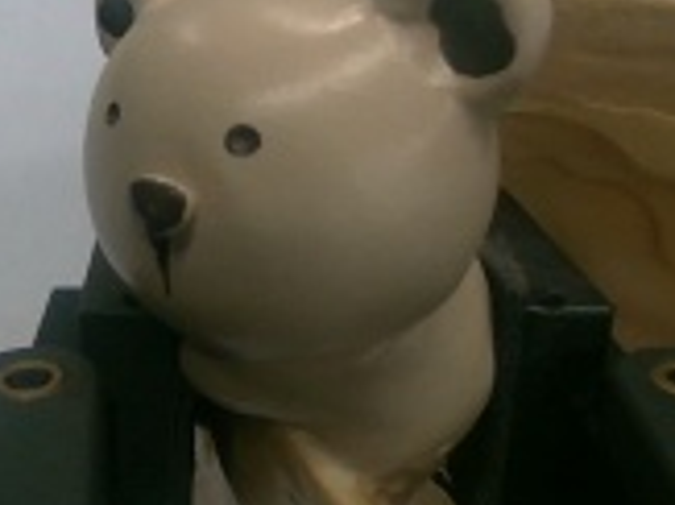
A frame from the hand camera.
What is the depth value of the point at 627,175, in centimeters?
Looks like 9.6 cm.
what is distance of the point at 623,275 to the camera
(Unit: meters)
It's about 0.107 m away.
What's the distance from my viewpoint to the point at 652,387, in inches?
Looks like 2.8 in.
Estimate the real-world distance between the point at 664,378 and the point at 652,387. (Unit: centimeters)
approx 0.2 cm
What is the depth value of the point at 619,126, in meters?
Estimated at 0.092 m.
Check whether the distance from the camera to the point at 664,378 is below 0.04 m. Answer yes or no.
no
